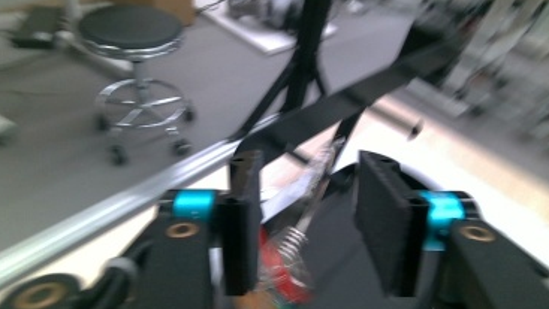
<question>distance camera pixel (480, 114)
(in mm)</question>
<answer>approx. 1864 millimetres</answer>
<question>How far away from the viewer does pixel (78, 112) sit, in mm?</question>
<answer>approx. 1375 millimetres</answer>
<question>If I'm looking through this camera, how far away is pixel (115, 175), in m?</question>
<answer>approx. 1.163 metres</answer>
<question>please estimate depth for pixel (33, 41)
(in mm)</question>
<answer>approx. 1659 millimetres</answer>
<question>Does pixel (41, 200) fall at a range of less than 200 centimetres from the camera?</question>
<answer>yes</answer>
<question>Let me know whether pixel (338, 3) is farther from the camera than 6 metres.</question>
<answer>no</answer>
